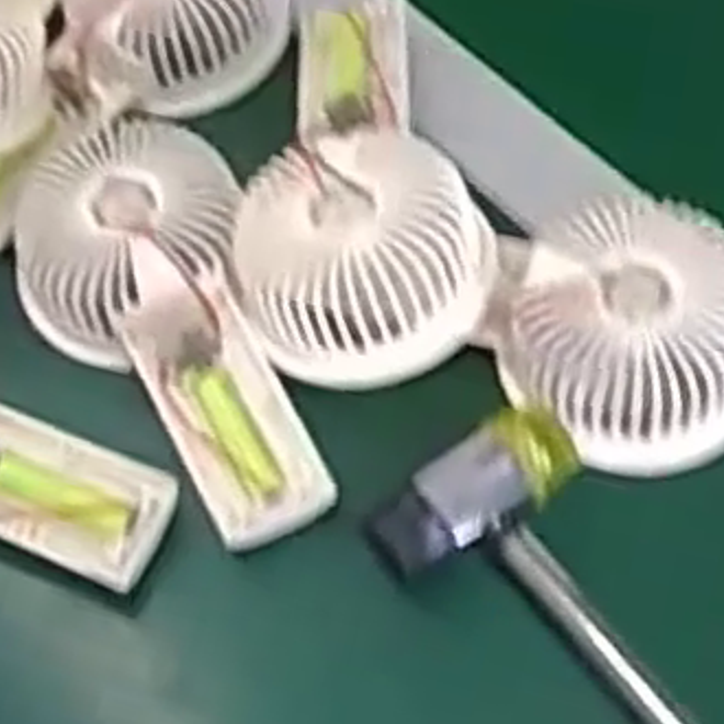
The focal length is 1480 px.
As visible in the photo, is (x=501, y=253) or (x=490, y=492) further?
(x=501, y=253)

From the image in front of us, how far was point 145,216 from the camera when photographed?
515 mm

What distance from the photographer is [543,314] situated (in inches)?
19.31

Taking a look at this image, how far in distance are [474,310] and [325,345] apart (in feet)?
0.169

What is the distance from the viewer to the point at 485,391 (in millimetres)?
501

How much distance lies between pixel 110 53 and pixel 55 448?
16.2 centimetres

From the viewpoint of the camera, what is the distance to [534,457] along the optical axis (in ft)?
1.581

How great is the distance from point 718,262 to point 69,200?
0.222 meters

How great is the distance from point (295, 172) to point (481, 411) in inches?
4.07

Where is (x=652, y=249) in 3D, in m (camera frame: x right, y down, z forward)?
(0.095, -0.037, 0.492)

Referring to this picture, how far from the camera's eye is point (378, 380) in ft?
1.621

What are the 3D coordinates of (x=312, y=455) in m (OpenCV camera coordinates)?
(-0.016, 0.031, 0.486)

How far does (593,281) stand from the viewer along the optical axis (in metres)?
0.489

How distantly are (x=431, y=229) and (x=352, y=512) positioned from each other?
0.097 meters

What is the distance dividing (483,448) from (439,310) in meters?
0.049

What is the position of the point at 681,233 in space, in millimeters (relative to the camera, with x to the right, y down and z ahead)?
(105, -42, 496)

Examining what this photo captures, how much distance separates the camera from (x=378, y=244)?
1.597 ft

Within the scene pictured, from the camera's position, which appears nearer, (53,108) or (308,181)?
(308,181)

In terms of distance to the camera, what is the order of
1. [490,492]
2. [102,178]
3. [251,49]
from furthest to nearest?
[251,49] > [102,178] > [490,492]

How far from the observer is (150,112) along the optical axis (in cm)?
57.3

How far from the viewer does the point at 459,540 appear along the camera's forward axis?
1.541 feet

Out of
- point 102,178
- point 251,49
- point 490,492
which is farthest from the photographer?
point 251,49

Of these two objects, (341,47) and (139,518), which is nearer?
(139,518)
